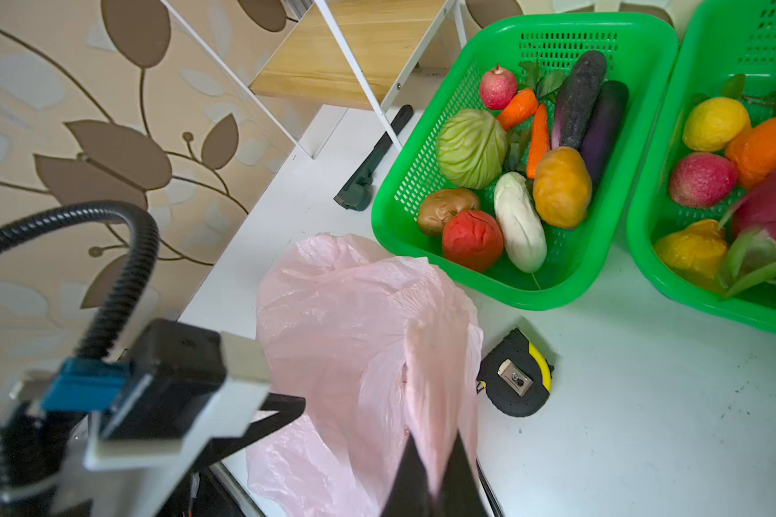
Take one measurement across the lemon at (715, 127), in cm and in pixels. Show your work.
Actual size ≈ 5.0 cm
Edge pixels: (698, 105), (728, 142)
Size in pixels = √((728 - 698)² + (142 - 105)²) = 48 px
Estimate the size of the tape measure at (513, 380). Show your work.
Actual size ≈ 6.7 cm
Edge pixels: (491, 400), (541, 355)
Size in pixels = √((541 - 491)² + (400 - 355)²) = 67 px
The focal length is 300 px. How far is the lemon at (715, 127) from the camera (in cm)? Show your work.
Depth = focal length × actual size / size in pixels = 300 × 5.0 / 48 = 31.2 cm
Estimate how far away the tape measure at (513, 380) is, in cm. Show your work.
Depth = focal length × actual size / size in pixels = 300 × 6.7 / 67 = 30.0 cm
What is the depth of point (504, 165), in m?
0.42
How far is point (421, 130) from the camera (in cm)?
40.9
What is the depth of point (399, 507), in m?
0.06
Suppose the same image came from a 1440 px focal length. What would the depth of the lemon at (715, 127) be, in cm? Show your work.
Depth = focal length × actual size / size in pixels = 1440 × 5.0 / 48 = 150.0 cm
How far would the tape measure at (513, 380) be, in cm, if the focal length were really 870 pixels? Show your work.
Depth = focal length × actual size / size in pixels = 870 × 6.7 / 67 = 87.0 cm
